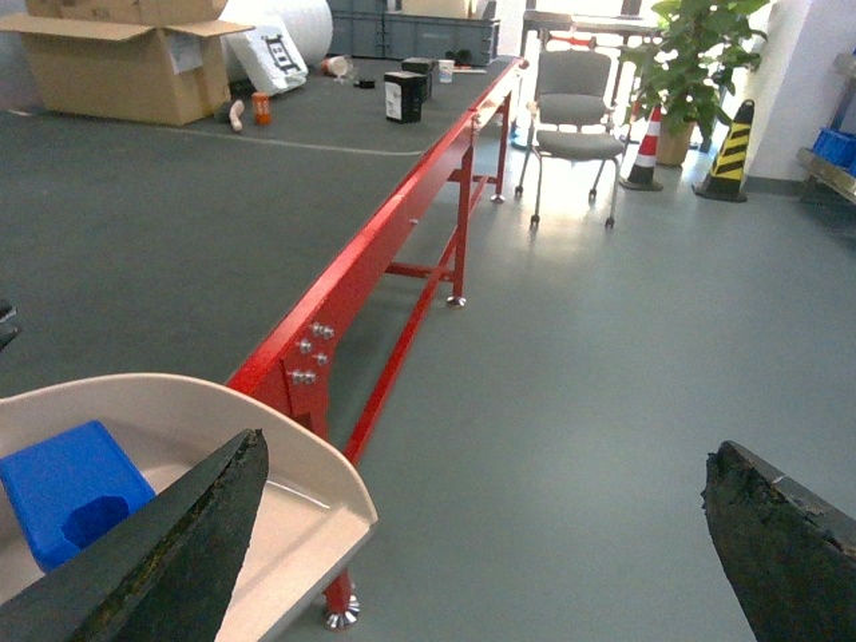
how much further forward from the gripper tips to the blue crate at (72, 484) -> 9.7 centimetres
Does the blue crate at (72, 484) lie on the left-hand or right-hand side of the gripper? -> left
